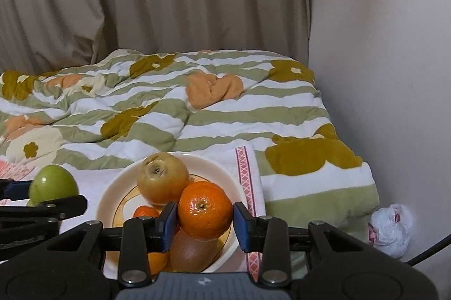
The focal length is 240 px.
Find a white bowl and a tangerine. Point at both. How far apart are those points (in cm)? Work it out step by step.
White bowl: pixel (208, 169), depth ≈ 34.1 cm
Tangerine: pixel (204, 211), depth ≈ 12.9 cm
Offset in the image plane ≈ 0.9 cm
Depth offset = 34.1 - 12.9 = 21.2 cm
Straight-line distance = sqrt(offset in the image plane^2 + depth offset^2) = sqrt(0.9^2 + 21.2^2) = 21.2 cm
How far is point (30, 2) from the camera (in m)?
0.91
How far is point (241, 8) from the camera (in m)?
1.13
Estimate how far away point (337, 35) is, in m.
0.80
